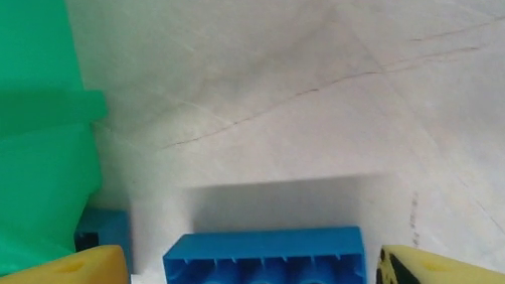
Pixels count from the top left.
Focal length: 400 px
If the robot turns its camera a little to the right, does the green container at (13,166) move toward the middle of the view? No
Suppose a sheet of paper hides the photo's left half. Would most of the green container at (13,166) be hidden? Yes
